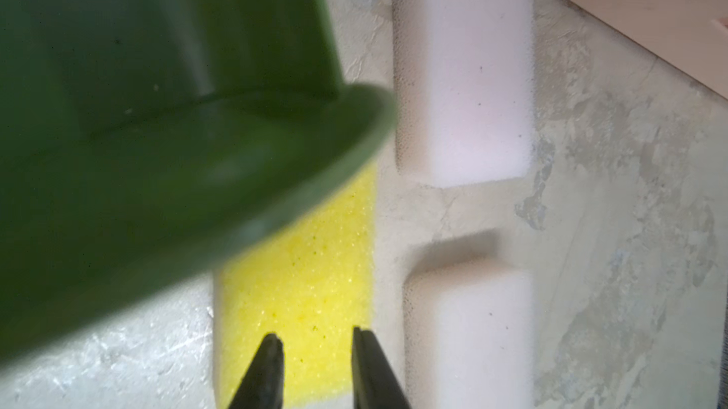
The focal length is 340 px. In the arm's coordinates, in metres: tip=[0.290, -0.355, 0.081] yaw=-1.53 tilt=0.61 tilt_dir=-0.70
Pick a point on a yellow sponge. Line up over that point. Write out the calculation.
Yellow sponge: at (297, 288)
Spot straight below the gripper: (278, 296)
Offset right in the image ≈ 0.008 m
Offset up in the image ≈ 0.002 m
Image right, in the arm's axes = (cos(yaw), sin(yaw)) = (cos(-1.53), sin(-1.53)) = (0.041, -0.999)
Image up, in the arm's axes = (-sin(yaw), cos(yaw)) = (0.999, 0.041)
Move = offset right · image right + offset up · image up = 0.008 · (0.041, -0.999) + 0.002 · (0.999, 0.041) = (0.002, -0.008) m
New position = tip + move = (0.290, -0.355) + (0.002, -0.008) = (0.292, -0.363) m
Length of the move = √(0.002² + (-0.008)²) = 0.008 m
Lined up before the move (within 0.02 m)? 0.008 < 0.02, so yes
